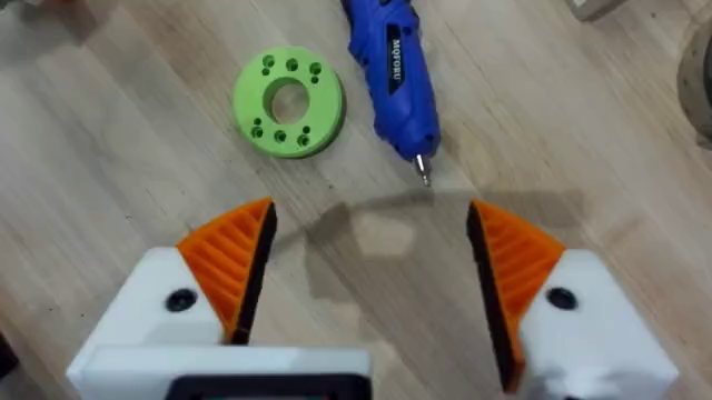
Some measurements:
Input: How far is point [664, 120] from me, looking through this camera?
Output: 323 millimetres
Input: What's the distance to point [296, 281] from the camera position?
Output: 345 millimetres
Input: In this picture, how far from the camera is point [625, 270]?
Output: 327 millimetres
